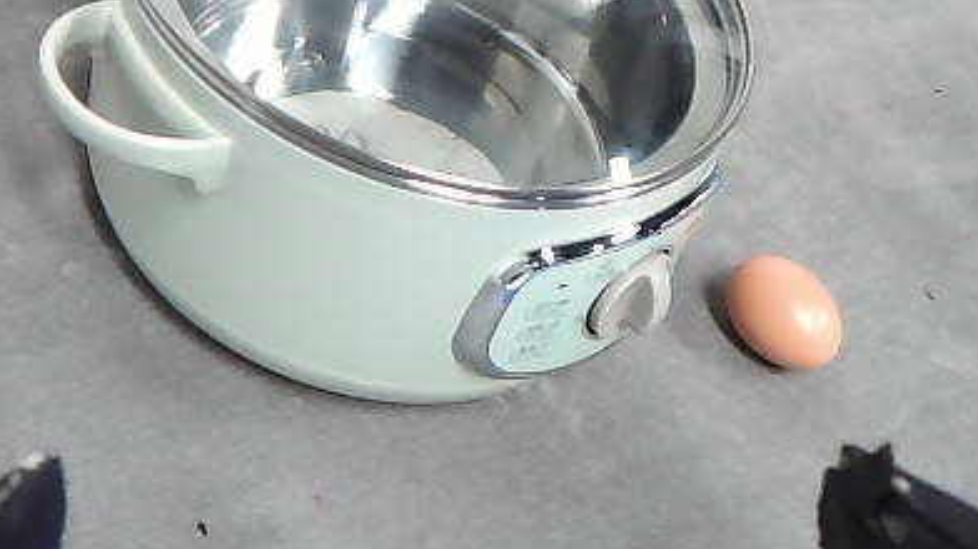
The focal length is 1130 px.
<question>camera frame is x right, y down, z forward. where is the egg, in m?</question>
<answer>(0.149, 0.022, 0.504)</answer>
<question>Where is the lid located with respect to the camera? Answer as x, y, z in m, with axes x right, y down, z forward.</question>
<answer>(-0.023, -0.100, 0.529)</answer>
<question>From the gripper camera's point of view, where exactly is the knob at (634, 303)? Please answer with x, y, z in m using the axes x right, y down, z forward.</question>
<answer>(0.066, 0.015, 0.403)</answer>
